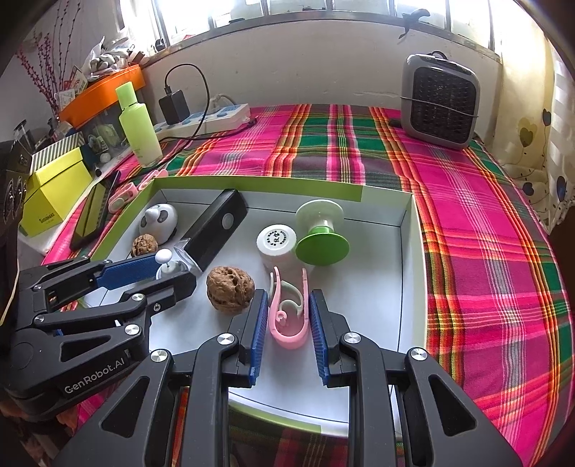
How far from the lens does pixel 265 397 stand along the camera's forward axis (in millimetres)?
99

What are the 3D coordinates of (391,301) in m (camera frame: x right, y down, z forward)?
(0.067, 0.038, 0.124)

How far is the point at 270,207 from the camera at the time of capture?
0.184 m

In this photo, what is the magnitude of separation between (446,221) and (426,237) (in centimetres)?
3.5

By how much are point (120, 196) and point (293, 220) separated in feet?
0.787

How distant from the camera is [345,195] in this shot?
0.502 feet

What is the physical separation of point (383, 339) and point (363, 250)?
0.065m

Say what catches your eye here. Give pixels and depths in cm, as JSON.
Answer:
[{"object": "pink clip", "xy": [289, 320], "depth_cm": 11.6}, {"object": "box floor", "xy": [377, 287], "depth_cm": 13.2}]

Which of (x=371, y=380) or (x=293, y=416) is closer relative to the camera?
(x=371, y=380)

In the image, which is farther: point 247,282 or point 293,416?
point 247,282

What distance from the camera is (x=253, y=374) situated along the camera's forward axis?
0.220ft

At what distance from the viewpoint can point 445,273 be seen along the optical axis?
0.130m

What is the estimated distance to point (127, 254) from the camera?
0.578 ft

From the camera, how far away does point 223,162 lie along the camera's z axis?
0.257 metres

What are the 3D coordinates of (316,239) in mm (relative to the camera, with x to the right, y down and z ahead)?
(18, -1, 127)

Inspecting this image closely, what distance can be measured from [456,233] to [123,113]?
45.2 centimetres

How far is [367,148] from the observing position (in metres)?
0.246

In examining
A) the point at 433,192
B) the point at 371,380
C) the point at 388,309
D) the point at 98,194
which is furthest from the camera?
the point at 98,194
